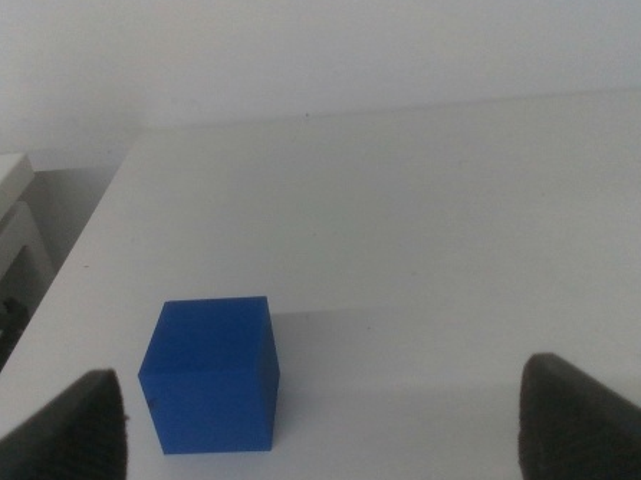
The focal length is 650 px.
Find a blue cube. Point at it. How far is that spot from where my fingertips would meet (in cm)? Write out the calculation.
Where the fingertips would meet: pixel (329, 412), depth ≈ 11.9 cm
Blue cube: pixel (211, 375), depth ≈ 25.2 cm
Ahead = object depth - fingertip depth = 25.2 - 11.9 = 13.3 cm
Right of the fingertips ≈ -4.1 cm
Down from the fingertips ≈ 2.0 cm
Total distance = √(ahead² + right² + down²) = √(13.3² + (-4.1)² + 2.0²) = 14.1 cm
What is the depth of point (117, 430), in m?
0.115
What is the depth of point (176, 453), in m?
0.282
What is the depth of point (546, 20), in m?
0.556
